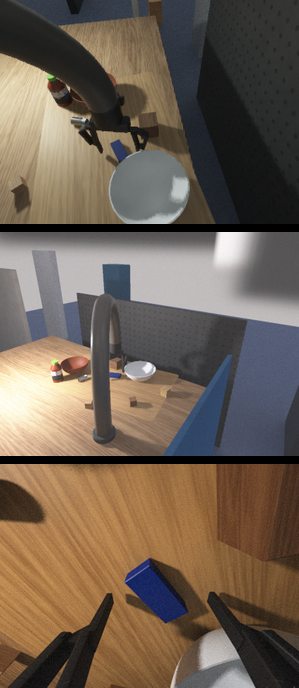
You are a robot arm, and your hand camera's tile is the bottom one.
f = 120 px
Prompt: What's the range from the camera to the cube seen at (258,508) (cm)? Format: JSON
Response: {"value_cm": 6.0}

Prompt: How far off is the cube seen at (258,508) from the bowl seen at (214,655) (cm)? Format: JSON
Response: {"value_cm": 11.2}

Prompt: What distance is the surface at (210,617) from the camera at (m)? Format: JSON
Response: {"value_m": 0.158}

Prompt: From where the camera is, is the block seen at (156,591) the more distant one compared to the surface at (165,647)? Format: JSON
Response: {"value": false}

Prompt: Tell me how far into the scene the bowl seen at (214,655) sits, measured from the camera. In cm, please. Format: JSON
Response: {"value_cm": 10.8}

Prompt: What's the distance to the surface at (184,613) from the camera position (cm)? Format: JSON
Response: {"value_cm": 13.0}

